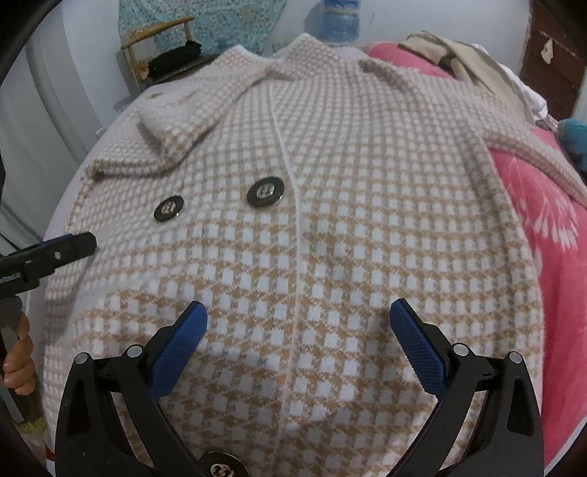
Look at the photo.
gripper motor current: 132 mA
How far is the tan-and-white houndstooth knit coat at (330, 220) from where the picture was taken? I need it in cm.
13.8 centimetres
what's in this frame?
A tan-and-white patterned garment with dark buttons is spread out over pink bedding, with two black-and-blue gripper fingers in front and a hand and another black gripper part at the left edge.
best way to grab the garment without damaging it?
Pinch a fabric edge gently, avoiding the buttons.
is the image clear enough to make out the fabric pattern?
Yes, the lighting is bright and the weave is easy to see.
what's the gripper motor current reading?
The gripper motor current is 132 mA.
